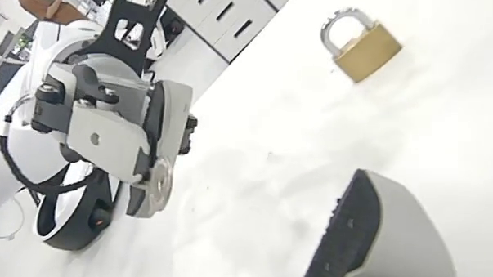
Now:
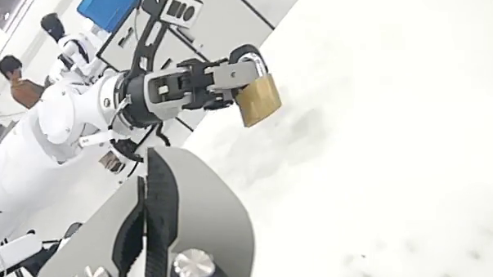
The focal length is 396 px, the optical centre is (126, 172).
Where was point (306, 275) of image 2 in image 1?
out of view
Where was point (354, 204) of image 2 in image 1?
[478, 216]
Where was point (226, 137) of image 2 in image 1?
[279, 81]
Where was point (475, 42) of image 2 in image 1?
out of view
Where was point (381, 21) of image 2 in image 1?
out of view
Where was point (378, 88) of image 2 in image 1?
out of view
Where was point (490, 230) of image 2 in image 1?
out of view
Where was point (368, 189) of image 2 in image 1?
out of view
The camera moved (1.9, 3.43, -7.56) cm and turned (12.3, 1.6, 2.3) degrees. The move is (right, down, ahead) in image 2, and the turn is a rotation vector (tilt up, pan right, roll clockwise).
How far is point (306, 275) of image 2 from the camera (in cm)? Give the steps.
Match in image 1: out of view, so can't triangulate
Depth: about 26.5 cm
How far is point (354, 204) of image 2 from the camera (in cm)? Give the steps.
Match in image 1: (478, 216)
Lens distortion: too large to triangulate
Depth: about 26.4 cm
